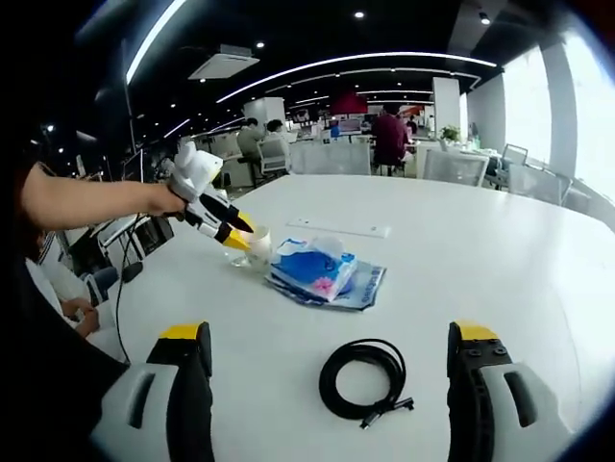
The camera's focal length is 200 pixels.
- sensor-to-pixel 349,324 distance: 0.29 m
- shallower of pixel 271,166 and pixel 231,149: pixel 271,166
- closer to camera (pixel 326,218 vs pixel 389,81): pixel 326,218
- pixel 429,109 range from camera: 4.22 m
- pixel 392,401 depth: 0.16 m
